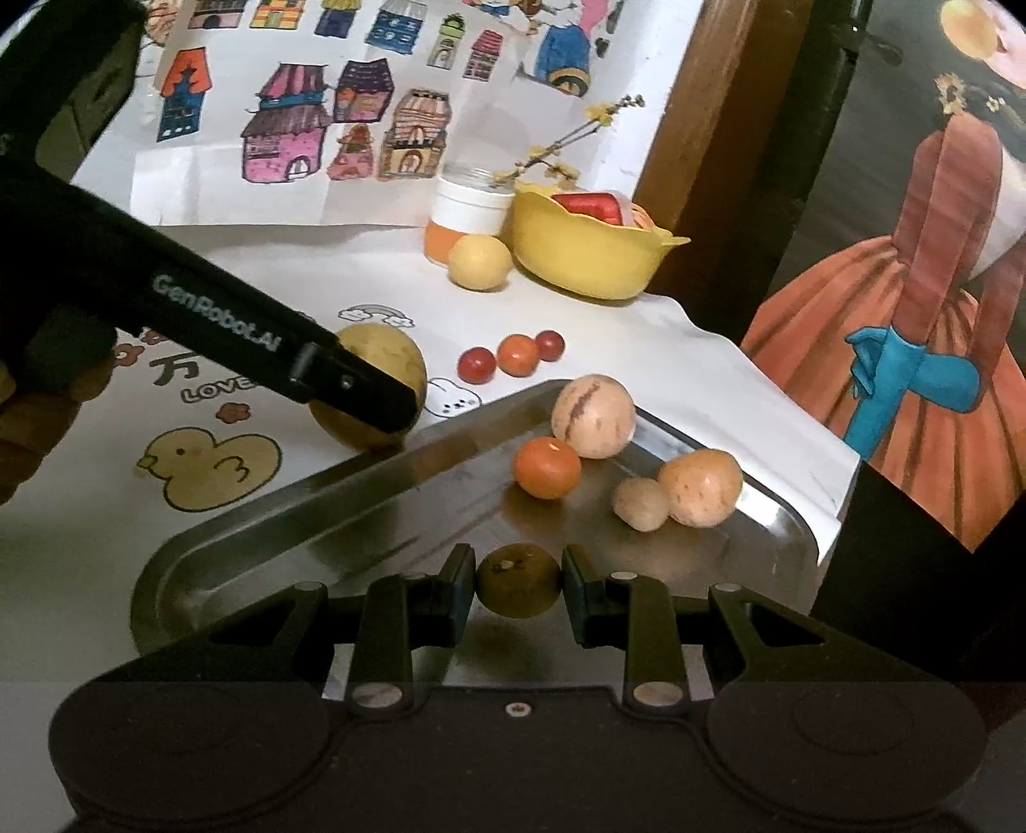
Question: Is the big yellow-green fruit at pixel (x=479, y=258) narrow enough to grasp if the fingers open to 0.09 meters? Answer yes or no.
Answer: yes

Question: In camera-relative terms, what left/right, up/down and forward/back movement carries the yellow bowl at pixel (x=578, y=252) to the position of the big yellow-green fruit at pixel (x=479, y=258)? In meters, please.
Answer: left: 0.098 meters, down: 0.023 meters, back: 0.039 meters

